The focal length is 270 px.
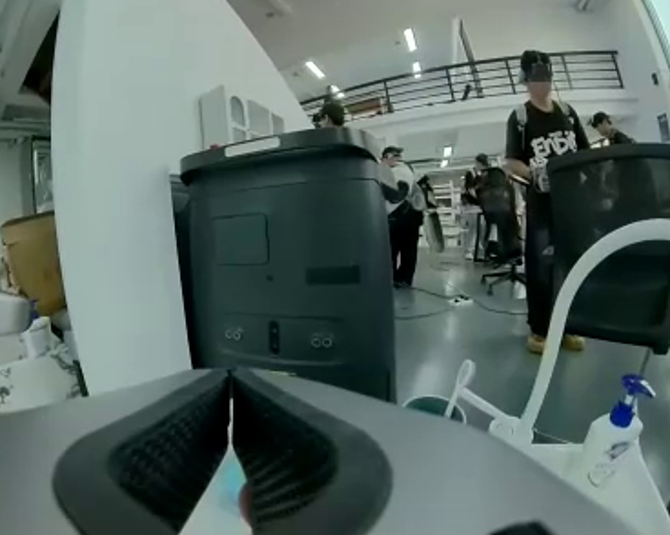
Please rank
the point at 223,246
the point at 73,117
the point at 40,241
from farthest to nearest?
1. the point at 40,241
2. the point at 223,246
3. the point at 73,117

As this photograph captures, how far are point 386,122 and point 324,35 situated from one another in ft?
7.043

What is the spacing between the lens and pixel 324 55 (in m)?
4.829

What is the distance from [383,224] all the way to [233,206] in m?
0.364

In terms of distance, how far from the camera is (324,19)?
4.251 m

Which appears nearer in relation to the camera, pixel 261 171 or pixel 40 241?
pixel 261 171

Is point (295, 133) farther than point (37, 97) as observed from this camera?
No

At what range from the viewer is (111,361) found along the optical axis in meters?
0.454

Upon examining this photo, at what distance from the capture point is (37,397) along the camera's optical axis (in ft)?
1.460

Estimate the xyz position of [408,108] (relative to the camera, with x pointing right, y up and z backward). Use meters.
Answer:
(1.536, 2.906, -4.887)

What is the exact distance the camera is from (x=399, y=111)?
4.906 metres

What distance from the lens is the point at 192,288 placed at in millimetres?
716

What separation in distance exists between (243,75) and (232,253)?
2252mm

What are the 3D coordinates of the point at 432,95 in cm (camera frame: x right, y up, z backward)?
(202.0, 312.4, -481.3)

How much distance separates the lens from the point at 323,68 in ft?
16.544

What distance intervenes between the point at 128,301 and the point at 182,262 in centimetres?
25.2

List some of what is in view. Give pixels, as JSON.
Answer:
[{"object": "pump bottle", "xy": [610, 430]}]

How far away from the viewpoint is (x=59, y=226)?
0.440 metres
